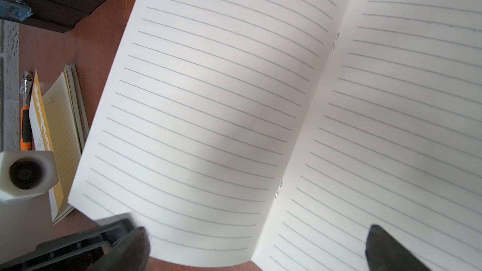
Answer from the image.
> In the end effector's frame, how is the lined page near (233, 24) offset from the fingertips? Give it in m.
Left by 0.019 meters / up by 0.073 meters / forward by 0.103 meters.
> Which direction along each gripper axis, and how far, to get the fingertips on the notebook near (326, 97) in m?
Right by 0.047 meters / up by 0.029 meters / forward by 0.082 meters.
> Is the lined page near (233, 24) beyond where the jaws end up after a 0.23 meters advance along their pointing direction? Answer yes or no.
No.
